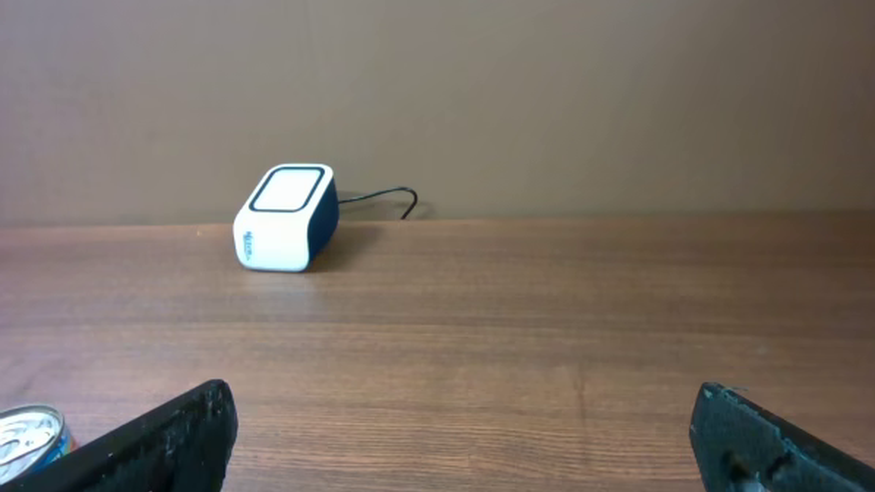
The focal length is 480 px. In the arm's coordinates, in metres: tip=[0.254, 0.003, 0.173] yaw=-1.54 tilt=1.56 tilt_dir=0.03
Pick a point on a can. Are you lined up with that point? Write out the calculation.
Can: pixel (37, 441)
Spot straight below the gripper: below the picture
Error right in the picture ≈ -0.268 m
Error up in the picture ≈ 0.133 m
Picture right, in the arm's axes = (cos(yaw), sin(yaw)) = (cos(-1.54), sin(-1.54)) = (0.031, -1.000)
Picture up, in the arm's axes = (-sin(yaw), cos(yaw)) = (1.000, 0.031)
Move = error right × picture right + error up × picture up = -0.268 × (0.031, -1.000) + 0.133 × (1.000, 0.031) = (0.125, 0.272) m
Goal = tip + move = (0.254, 0.003) + (0.125, 0.272) = (0.379, 0.275) m
Length of the move = √(0.125² + 0.272²) = 0.299 m
Lined up (within 0.02 m)? 0.299 ≥ 0.02, so no
